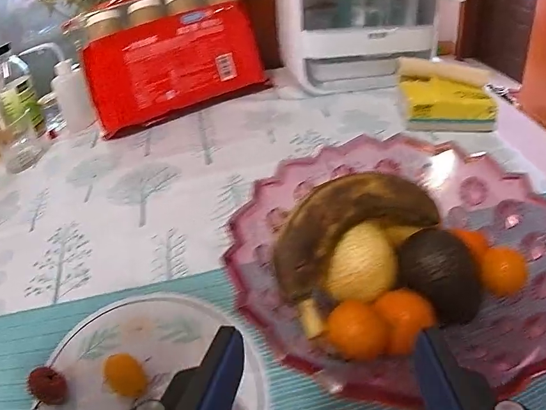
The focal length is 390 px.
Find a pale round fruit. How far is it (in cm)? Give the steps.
Pixel: (364, 264)
Opposite edges: (340, 240), (378, 296)
Size in the image = √((378 - 340)² + (296 - 240)²) = 68 px
True size ≈ 4.7 cm
Distance from the camera = focal length · true size / size in the image = 390 · 4.7 / 68 = 27.0 cm
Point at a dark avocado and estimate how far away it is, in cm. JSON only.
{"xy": [438, 267], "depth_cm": 25.9}
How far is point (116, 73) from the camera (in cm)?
49.0
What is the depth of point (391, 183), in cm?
26.6
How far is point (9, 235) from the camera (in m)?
0.383
